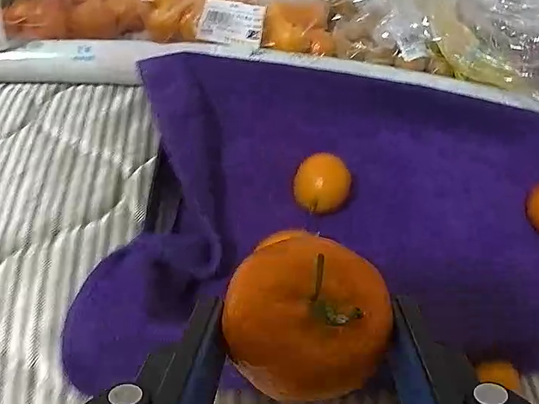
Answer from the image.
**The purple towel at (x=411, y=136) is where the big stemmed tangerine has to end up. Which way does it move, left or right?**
Right

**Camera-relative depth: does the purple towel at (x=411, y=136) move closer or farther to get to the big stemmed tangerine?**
Closer

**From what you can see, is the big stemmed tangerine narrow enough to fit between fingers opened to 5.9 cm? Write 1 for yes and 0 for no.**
1

